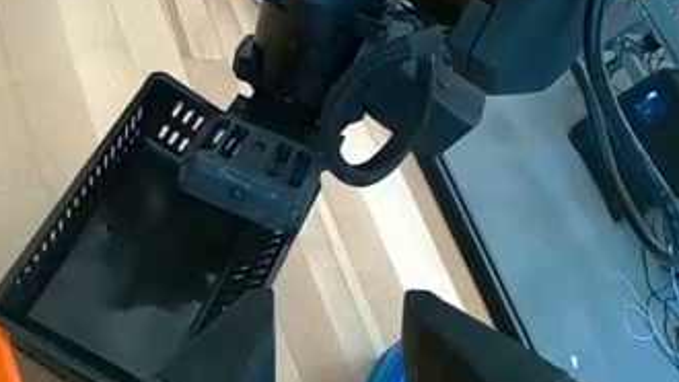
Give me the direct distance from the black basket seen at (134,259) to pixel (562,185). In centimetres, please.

267.5 cm

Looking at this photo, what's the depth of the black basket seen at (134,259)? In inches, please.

15.3 in

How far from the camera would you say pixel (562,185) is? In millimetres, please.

2852 mm

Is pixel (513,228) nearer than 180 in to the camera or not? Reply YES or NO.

YES

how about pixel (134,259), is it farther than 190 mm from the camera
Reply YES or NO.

YES

